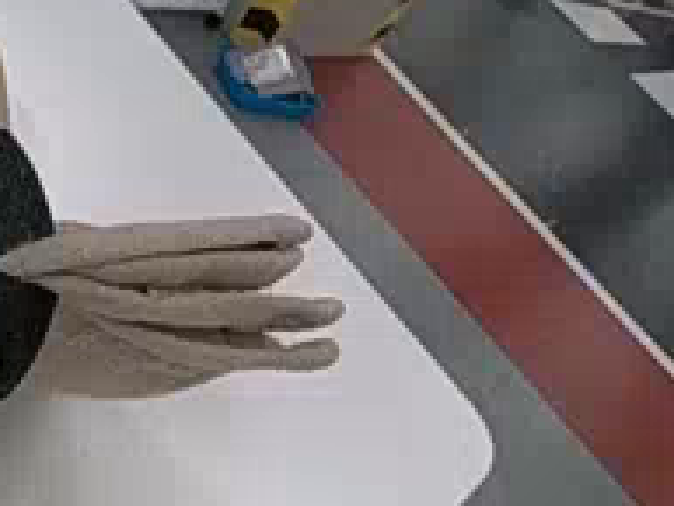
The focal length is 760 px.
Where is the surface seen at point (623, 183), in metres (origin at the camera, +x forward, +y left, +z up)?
(4.061, -1.511, 0.369)

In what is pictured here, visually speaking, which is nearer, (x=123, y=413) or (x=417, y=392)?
(x=123, y=413)

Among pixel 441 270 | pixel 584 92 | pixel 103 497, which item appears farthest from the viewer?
pixel 584 92

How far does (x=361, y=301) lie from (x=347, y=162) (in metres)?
1.949

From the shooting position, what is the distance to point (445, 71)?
360.8 cm

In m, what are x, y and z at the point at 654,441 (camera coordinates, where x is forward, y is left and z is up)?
(2.381, -0.987, -0.588)

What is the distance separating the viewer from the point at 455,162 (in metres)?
2.957

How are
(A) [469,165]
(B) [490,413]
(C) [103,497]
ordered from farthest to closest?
(A) [469,165]
(B) [490,413]
(C) [103,497]

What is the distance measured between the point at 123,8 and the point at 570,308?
7.626 ft

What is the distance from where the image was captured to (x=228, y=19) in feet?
8.144

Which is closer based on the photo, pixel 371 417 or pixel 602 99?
pixel 371 417

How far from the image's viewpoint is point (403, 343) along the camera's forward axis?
0.529 meters

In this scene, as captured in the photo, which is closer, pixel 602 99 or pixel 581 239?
pixel 581 239

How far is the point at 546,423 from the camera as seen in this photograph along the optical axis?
6.911 ft

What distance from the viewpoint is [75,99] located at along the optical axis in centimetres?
50.2

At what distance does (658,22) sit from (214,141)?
9.905 meters

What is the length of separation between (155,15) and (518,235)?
4.888ft

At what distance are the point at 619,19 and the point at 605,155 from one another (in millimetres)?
4222

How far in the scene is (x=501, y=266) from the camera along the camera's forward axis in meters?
2.579

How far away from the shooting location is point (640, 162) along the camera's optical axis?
453.9cm

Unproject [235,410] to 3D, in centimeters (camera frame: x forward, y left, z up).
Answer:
(40.4, 5.5, -8.4)

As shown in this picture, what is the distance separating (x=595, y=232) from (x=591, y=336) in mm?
824

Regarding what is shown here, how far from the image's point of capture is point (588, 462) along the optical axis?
2097 mm
